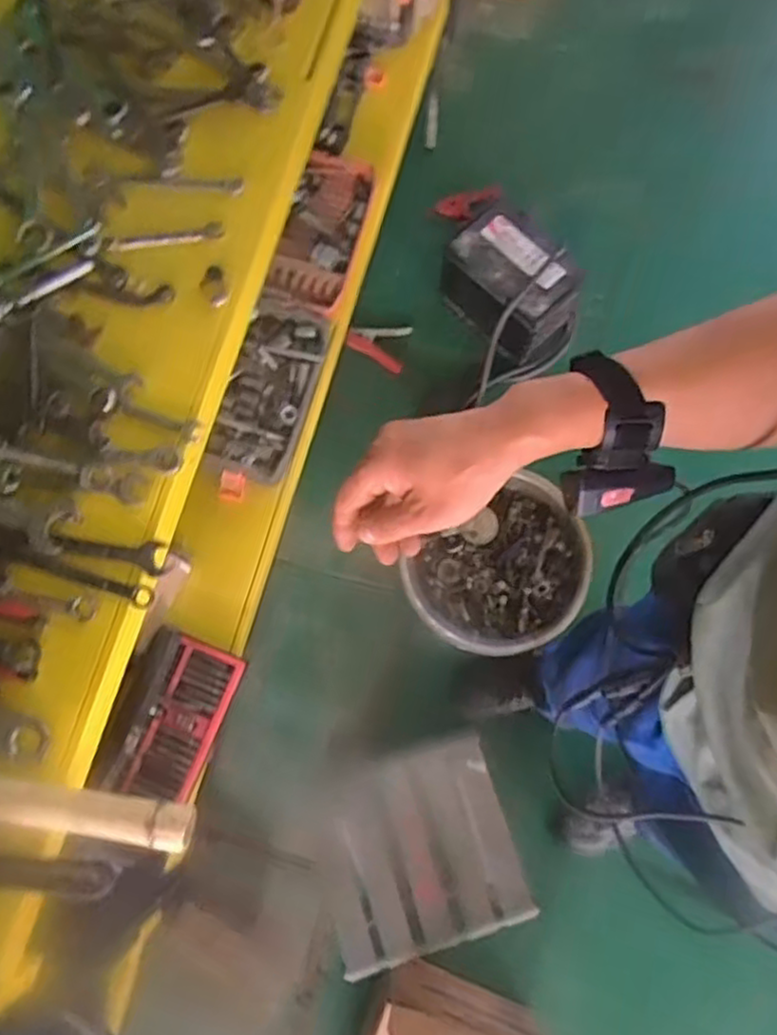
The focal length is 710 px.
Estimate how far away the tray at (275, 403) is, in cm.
125.7
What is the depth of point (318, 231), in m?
1.301
